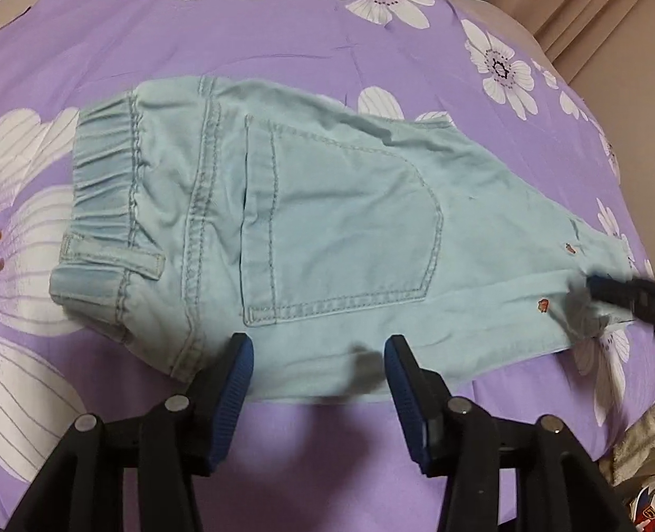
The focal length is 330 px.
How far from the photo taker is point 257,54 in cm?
24.1

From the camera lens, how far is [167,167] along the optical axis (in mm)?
119

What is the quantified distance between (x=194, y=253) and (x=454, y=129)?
0.751 ft

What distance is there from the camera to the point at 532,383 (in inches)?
7.50

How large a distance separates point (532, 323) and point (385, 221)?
0.144m

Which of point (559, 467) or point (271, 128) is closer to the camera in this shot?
point (559, 467)

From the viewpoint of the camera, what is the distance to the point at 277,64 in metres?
0.244

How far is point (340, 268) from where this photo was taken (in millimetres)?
150

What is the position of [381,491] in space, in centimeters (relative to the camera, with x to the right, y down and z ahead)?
(2.5, 10.5, 12.3)

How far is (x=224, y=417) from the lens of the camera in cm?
7.7

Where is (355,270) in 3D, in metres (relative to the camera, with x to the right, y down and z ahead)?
(0.013, 0.002, 0.152)

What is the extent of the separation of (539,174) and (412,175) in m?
0.325

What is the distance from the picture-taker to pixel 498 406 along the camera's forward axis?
0.556 ft

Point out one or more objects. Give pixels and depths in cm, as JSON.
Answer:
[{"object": "purple flowered sheet", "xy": [268, 32], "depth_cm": 27.1}, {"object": "elastic waistband", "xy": [106, 169], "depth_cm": 10.6}]

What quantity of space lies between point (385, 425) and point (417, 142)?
0.188 m

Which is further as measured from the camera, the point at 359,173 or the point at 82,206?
the point at 359,173

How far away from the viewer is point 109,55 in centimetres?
17.6

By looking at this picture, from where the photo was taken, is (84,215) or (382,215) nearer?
(84,215)
